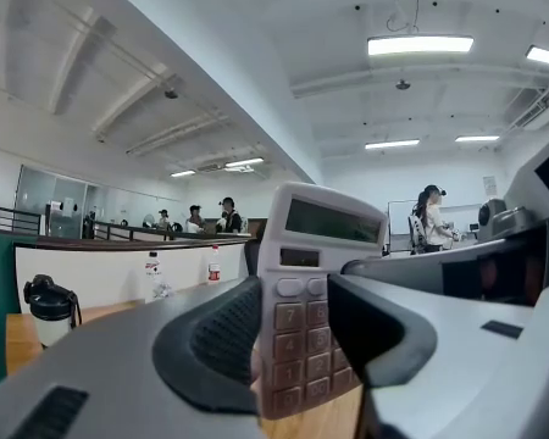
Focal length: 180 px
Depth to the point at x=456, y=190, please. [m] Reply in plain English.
It's 3.27 m away.

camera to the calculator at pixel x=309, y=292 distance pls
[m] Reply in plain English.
The camera is 0.11 m from the calculator at pixel x=309, y=292.

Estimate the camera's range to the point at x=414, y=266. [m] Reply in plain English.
Close to 0.08 m.

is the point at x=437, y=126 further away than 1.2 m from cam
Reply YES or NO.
YES

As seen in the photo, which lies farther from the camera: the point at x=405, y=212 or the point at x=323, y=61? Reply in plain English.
The point at x=405, y=212, it's more distant.

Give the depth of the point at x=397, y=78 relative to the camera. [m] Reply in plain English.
1.91 m, roughly.

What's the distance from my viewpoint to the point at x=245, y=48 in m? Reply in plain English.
Close to 1.36 m.

